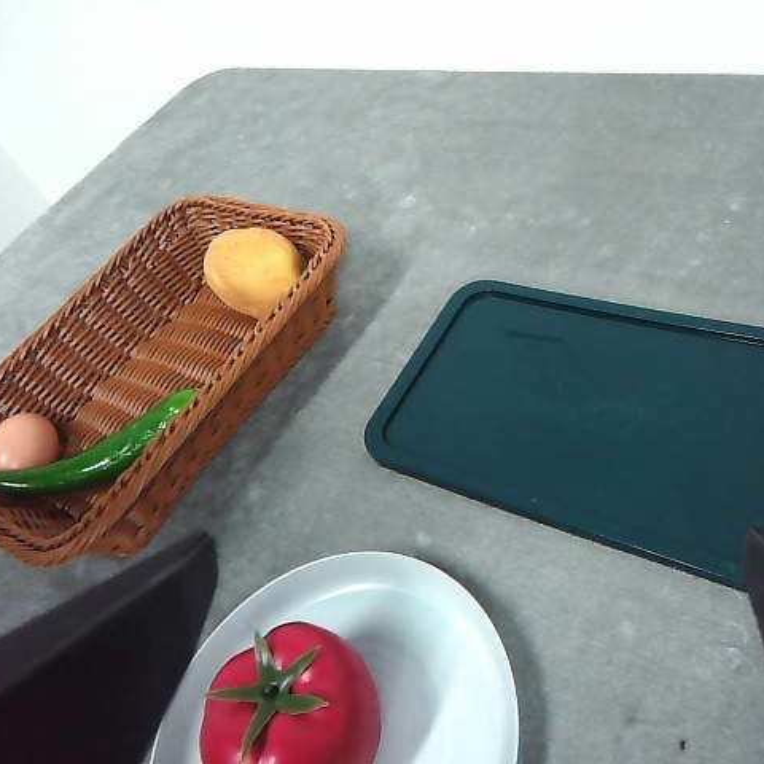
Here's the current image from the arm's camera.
Suppose wrapping paper unrolled sideways across the frame reached the tomato at pixel (298, 696) first and the green pepper at pixel (96, 465) second. Which edge, left or right, did it start at?
right
From the camera's view, which side of the green pepper at pixel (96, 465) faces away from the fruit at pixel (252, 263), left or right, so a sideways reach there won't hit the fruit at pixel (252, 263)?
left
If a depth map placed the fruit at pixel (252, 263) at the distance where the tomato at pixel (298, 696) really is, would the mapped distance for the fruit at pixel (252, 263) be too high or too low?
too low
Does a band rising from the image's bottom edge touch the tomato at pixel (298, 696) before it touches the green pepper at pixel (96, 465)?
yes
Where would you grab the fruit at pixel (252, 263), its left or right side, to pull it in toward the middle of the image?
right
